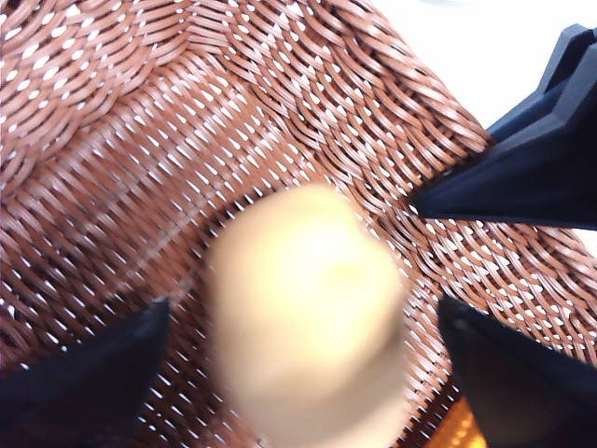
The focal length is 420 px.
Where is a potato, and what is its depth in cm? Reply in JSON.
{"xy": [308, 289], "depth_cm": 15.4}
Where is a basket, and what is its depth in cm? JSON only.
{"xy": [337, 107], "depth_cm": 19.9}
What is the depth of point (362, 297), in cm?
15.7
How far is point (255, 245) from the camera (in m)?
0.164
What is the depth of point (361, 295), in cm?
15.7
